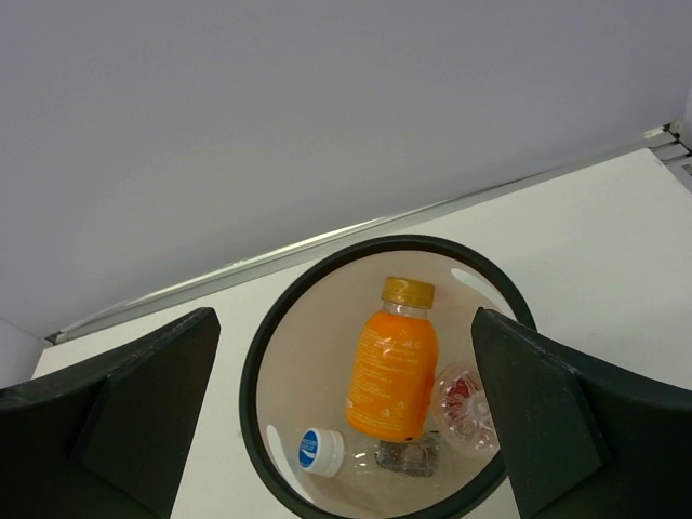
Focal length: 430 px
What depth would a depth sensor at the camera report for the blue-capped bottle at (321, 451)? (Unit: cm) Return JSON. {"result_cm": 29.5}
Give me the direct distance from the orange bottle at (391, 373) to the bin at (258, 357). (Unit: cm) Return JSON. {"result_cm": 9.6}
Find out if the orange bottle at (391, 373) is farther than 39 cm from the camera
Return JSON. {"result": false}
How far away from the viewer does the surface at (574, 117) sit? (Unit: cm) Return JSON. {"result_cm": 57.6}
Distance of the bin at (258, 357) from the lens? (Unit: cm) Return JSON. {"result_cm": 30.8}
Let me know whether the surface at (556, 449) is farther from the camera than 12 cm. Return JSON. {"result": false}
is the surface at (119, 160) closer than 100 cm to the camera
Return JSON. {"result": true}
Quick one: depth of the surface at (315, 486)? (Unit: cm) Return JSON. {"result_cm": 26.7}
